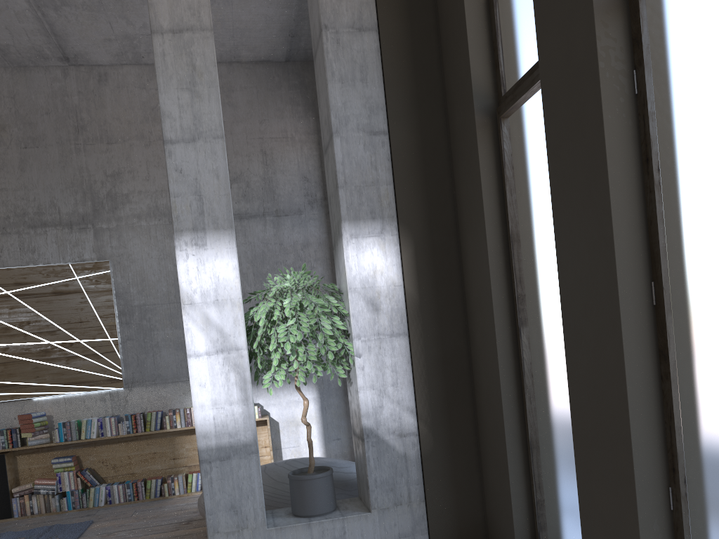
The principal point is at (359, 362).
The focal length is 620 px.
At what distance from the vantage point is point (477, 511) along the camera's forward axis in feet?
14.9

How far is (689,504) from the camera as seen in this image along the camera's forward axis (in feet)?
8.75

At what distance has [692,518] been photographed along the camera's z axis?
105 inches

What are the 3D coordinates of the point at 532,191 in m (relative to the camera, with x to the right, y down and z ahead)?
(1.05, -1.04, 3.74)

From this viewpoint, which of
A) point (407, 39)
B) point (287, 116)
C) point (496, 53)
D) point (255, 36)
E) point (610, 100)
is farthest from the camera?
point (287, 116)

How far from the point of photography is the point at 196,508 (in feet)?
21.5

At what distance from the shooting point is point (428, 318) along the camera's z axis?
4457 millimetres

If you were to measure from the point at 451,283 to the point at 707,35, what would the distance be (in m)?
2.37

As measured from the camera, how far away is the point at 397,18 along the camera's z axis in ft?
14.4

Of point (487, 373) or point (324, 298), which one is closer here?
point (487, 373)

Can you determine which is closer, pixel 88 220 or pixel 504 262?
pixel 504 262

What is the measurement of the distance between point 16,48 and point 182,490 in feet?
17.0

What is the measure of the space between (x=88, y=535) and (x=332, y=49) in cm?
483

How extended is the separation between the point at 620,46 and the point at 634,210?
2.30ft

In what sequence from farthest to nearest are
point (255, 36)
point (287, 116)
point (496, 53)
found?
point (287, 116), point (255, 36), point (496, 53)

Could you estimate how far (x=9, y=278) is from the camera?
7048mm

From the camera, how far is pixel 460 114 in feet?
13.8

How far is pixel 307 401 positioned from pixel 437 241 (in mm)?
1522

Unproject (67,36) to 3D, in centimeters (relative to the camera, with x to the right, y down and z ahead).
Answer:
(-310, -346, 654)

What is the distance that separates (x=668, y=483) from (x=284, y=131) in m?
6.39

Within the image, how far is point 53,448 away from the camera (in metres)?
7.19

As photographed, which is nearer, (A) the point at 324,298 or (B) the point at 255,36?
(A) the point at 324,298

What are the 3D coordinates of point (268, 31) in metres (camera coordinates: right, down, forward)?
(-1.01, -3.68, 6.85)
